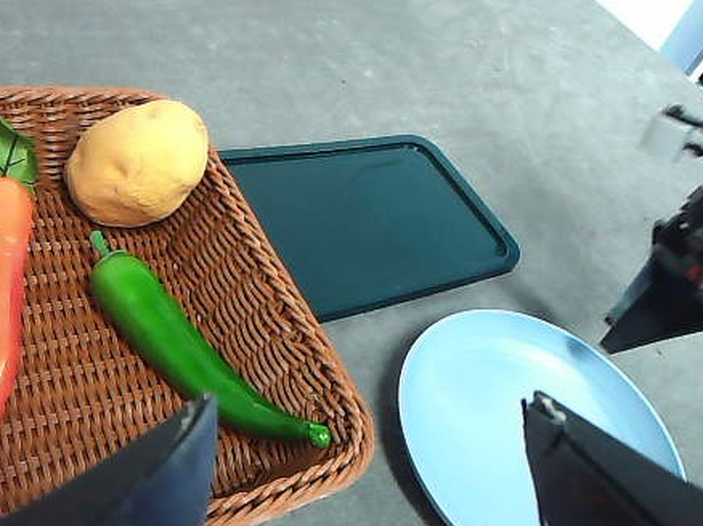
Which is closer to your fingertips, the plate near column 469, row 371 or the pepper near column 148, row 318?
pepper
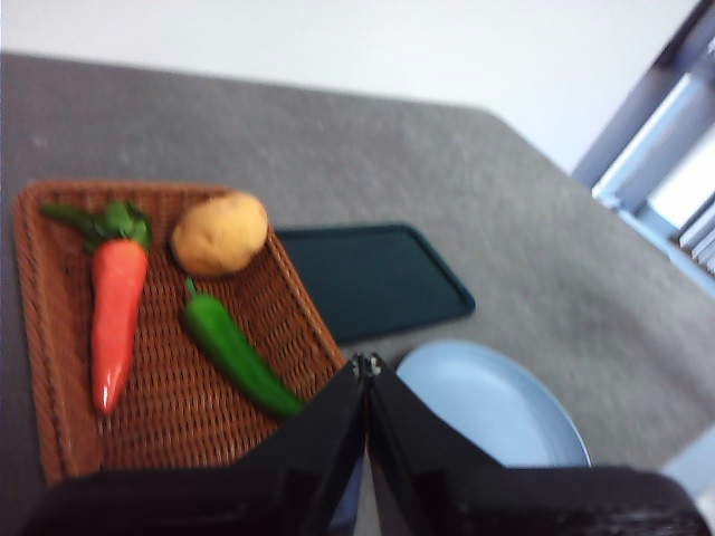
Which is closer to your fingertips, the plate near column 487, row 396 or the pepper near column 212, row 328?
pepper
